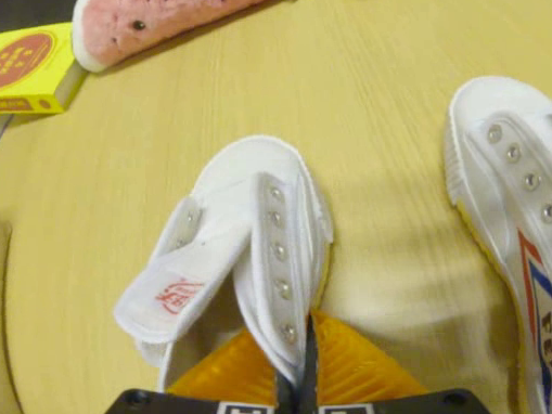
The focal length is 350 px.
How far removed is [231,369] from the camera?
0.342 ft

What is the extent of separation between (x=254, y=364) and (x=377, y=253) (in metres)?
0.101

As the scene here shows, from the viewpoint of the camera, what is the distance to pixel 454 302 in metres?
0.151

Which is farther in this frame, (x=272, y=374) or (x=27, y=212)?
(x=27, y=212)

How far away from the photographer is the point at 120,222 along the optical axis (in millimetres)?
255

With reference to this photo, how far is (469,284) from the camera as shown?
153mm

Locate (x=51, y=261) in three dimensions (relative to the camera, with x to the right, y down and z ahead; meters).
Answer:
(-0.199, 0.064, 0.259)

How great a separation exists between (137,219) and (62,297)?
10.3 cm

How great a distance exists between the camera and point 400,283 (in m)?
0.168

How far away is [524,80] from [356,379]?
0.260 m

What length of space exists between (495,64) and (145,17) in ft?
1.183

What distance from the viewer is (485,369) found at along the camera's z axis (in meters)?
0.127

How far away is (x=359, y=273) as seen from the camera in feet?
0.585

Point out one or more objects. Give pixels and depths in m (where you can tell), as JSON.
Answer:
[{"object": "yellow box", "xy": [14, 70]}, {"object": "desk", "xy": [363, 75], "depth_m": 0.256}]

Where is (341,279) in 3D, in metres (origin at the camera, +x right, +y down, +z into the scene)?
(0.033, 0.045, 0.180)

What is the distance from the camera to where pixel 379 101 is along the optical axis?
0.778 feet

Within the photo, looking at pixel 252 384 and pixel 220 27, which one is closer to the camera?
pixel 252 384

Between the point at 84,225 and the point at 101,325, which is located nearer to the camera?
the point at 101,325
